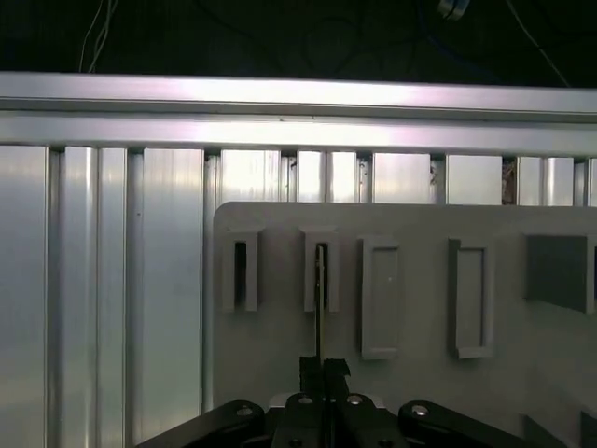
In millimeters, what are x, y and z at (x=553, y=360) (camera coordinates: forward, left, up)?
(192, -135, -69)

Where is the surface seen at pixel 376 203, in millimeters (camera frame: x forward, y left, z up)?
(188, -40, 13)

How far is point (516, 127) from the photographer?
199 millimetres

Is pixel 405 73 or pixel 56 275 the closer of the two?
pixel 56 275

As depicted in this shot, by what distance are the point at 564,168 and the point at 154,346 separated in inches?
9.43

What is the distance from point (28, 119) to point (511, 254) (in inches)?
10.21

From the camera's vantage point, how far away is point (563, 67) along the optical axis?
1.055m

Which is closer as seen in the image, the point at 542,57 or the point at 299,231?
the point at 299,231

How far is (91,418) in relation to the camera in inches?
7.50

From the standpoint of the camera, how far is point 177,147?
19.3cm

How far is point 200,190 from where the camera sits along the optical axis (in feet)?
0.631

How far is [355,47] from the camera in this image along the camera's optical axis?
40.23 inches

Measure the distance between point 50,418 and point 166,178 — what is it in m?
0.138

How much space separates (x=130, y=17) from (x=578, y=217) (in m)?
1.162

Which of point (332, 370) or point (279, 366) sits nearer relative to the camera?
point (332, 370)

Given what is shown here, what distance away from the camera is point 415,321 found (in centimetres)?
18.8

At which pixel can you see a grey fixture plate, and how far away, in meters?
(419, 279), 0.188 meters

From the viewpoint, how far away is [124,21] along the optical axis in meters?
1.001
